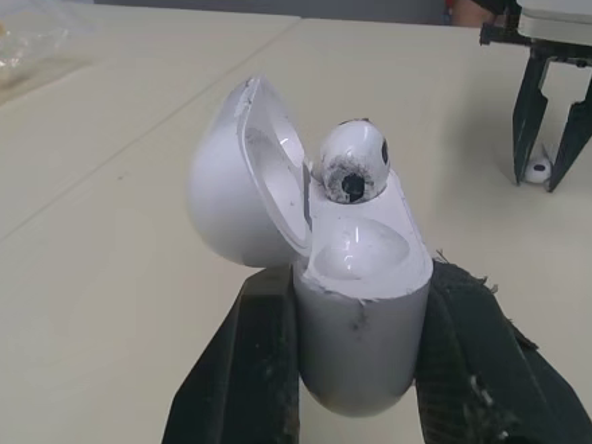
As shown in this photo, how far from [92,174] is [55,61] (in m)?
0.252

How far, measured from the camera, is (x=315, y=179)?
9.1 centimetres

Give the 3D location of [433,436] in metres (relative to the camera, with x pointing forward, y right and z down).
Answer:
(0.073, 0.019, 0.030)

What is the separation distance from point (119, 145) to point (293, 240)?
1.081ft

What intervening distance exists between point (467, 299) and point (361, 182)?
2.6cm

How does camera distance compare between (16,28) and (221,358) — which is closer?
(221,358)

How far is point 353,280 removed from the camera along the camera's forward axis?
0.240 ft

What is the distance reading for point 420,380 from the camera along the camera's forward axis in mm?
79

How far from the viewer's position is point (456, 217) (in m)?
0.286

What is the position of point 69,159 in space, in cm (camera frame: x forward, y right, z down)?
(36.4, -15.5, -4.3)

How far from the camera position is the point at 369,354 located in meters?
0.075

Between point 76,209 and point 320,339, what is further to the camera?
point 76,209

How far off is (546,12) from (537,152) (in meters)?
0.127

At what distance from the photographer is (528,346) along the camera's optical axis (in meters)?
0.067

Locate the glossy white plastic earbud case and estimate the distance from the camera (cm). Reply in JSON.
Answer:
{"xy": [351, 312], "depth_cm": 7.2}

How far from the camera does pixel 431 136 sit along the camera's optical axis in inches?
14.23

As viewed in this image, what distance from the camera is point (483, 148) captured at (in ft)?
1.128

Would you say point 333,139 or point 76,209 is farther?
point 76,209
